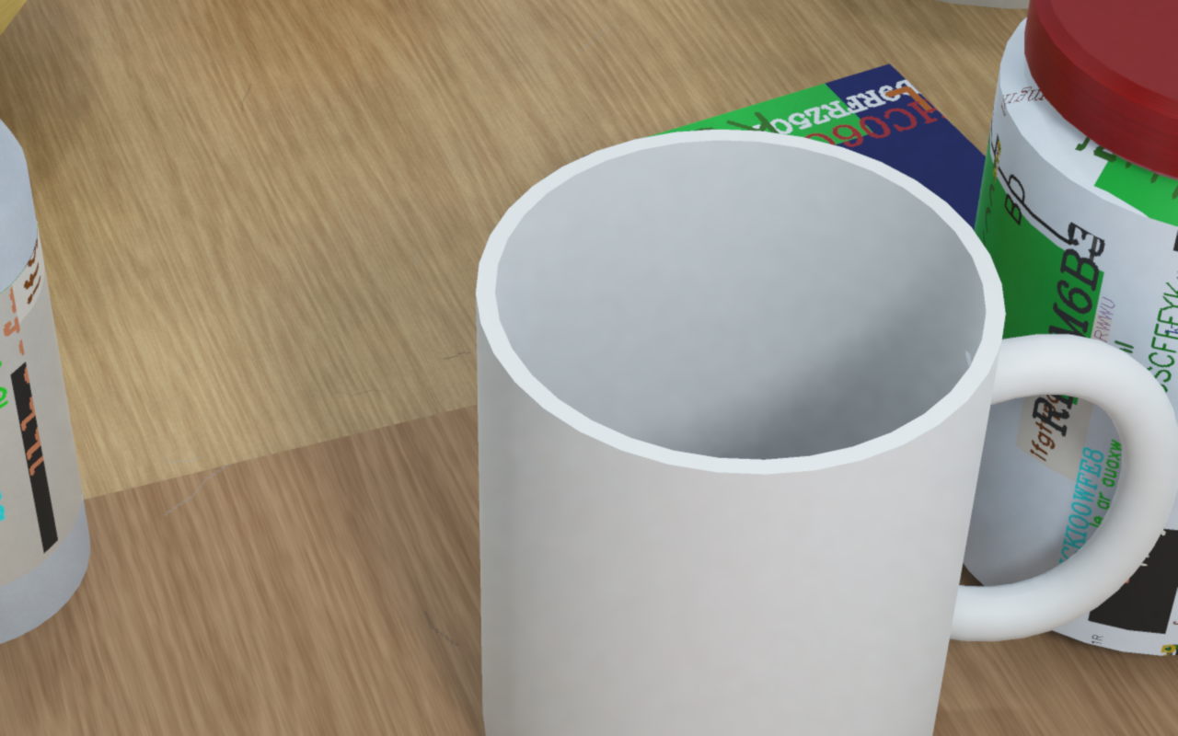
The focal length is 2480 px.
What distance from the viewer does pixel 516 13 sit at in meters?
0.636

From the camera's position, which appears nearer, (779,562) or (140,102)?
(779,562)

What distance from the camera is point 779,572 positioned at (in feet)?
1.240

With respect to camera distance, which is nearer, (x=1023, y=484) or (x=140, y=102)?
(x=1023, y=484)

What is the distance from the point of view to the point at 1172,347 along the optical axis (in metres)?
0.417

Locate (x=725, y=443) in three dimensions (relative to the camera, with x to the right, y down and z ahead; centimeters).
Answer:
(2.6, 1.4, 47.1)

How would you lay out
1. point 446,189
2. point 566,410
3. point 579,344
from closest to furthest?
point 566,410 < point 579,344 < point 446,189

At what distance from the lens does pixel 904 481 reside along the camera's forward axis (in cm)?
37.5

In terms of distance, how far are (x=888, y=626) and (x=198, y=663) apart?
14.2cm

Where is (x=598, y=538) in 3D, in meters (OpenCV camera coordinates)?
(0.001, 0.026, 0.382)

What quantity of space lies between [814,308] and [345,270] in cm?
15.0

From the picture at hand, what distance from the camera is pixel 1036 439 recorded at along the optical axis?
44.6cm

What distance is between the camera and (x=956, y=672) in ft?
1.543

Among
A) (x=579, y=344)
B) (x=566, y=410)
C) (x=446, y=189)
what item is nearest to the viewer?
(x=566, y=410)

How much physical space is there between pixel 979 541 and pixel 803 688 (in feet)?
0.290

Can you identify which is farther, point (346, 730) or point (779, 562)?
point (346, 730)

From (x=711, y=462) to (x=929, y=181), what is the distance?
193mm

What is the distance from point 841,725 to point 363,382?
16.2 cm

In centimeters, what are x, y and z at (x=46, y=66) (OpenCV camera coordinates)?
(-13.5, -7.5, 61.5)

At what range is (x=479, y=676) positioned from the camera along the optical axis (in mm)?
468

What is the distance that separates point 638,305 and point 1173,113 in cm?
10.3

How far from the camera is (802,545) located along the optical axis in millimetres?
374

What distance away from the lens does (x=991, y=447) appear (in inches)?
18.08
